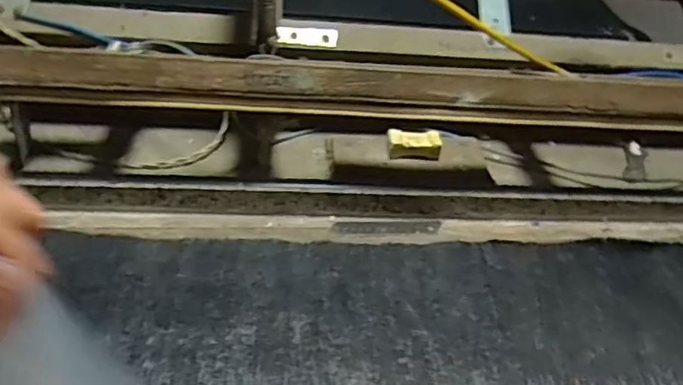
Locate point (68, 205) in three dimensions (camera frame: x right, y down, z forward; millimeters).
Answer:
(-217, 11, 474)

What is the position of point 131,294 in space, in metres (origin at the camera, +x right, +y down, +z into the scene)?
(-0.150, 0.073, 0.426)

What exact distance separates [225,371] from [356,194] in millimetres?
188

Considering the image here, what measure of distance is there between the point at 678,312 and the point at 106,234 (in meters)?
0.451

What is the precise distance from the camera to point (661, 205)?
1.771ft

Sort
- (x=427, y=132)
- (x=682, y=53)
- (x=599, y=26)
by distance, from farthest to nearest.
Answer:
1. (x=599, y=26)
2. (x=682, y=53)
3. (x=427, y=132)

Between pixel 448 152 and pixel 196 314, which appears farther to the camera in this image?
pixel 448 152

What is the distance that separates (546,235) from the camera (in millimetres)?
512

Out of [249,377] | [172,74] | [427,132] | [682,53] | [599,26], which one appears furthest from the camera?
[599,26]

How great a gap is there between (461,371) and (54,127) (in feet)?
1.398

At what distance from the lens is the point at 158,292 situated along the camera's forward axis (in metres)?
0.430

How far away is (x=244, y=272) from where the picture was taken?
1.472ft

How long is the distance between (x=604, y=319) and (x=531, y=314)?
57mm

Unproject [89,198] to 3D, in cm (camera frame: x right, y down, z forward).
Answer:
(-20.2, 0.5, 47.7)

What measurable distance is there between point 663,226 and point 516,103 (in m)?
0.203

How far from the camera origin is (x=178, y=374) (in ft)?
1.258

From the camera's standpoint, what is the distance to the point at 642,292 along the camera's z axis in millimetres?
480

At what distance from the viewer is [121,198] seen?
1.578ft

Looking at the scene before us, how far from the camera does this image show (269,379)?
38.7 cm

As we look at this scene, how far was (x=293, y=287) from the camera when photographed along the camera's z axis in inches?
17.48

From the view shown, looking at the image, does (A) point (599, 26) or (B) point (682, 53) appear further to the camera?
(A) point (599, 26)

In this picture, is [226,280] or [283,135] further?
[283,135]

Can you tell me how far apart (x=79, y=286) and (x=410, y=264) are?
24.6 cm
